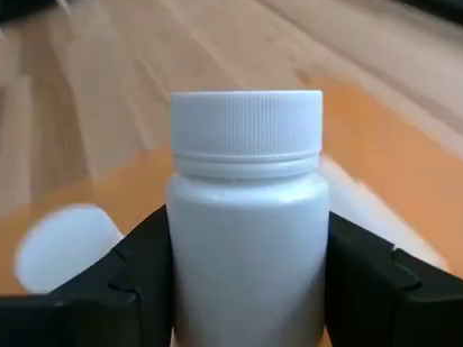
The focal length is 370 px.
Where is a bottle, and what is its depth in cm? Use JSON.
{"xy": [247, 191], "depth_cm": 6.9}
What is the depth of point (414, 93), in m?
0.250
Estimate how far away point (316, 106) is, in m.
0.073
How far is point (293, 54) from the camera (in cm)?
31.6
